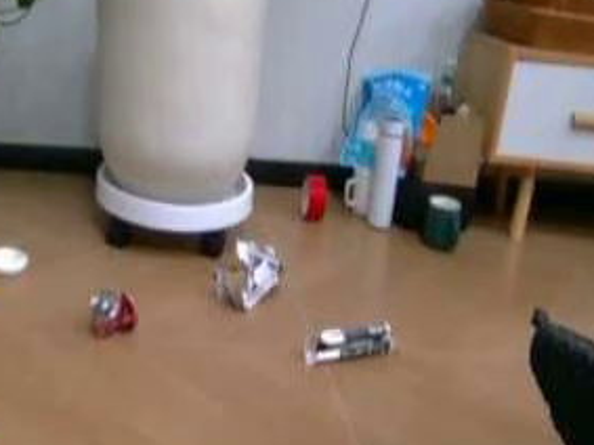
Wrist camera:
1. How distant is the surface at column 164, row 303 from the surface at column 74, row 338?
Best guess: 0.23 m.
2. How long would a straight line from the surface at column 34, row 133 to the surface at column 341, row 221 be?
Somewhere around 0.91 m.
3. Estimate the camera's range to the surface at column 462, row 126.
Its depth is about 1.90 m.
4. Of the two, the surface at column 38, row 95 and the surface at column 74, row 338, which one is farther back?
It's the surface at column 38, row 95.
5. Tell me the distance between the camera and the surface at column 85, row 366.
The depth is 1.14 m.
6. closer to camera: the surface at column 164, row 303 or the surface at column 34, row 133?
That's the surface at column 164, row 303.
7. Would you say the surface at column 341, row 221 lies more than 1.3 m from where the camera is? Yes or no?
yes
